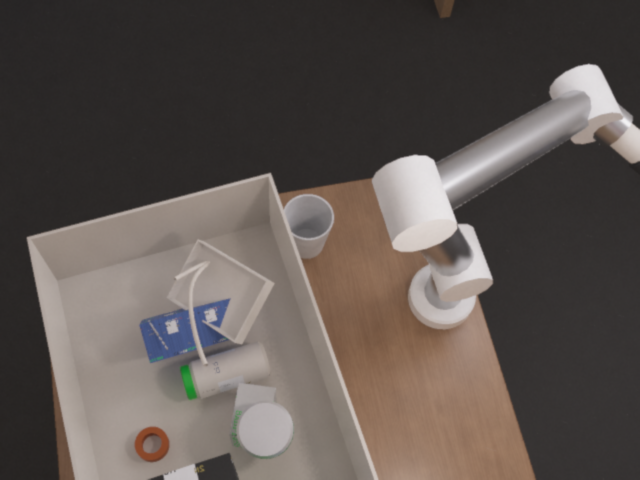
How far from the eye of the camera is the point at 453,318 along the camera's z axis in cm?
140.1

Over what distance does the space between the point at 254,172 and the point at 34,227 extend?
637 mm

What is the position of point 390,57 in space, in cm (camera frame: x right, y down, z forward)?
(22.4, -58.0, 259.6)

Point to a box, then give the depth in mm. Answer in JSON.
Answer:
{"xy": [181, 330], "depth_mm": 1298}

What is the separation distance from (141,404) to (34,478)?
82.3cm

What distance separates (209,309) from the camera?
1.307 m

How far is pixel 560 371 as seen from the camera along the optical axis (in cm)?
216.7

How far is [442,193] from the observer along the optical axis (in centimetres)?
104.9

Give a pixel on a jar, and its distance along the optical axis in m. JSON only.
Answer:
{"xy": [225, 371], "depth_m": 1.314}

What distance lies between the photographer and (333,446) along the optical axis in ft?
4.362

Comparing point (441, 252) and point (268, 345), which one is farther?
point (268, 345)

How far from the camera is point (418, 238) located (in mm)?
1056

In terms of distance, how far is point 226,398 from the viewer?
53.40 inches

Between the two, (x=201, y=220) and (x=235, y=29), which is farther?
(x=235, y=29)

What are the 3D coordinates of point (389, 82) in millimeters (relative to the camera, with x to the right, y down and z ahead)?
(217, -492, 2553)

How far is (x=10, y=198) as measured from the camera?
232.2cm

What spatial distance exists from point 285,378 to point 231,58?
4.773ft

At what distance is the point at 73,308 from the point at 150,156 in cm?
105.5

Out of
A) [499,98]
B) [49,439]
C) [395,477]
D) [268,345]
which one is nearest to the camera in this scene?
[395,477]
